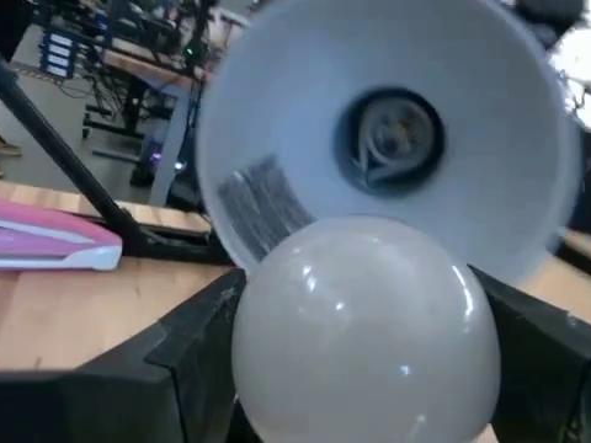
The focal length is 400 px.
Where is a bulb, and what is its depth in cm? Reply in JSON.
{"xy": [366, 325], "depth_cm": 7.5}
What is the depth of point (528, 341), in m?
0.07
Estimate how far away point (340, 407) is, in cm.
7.4
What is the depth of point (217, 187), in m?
0.17
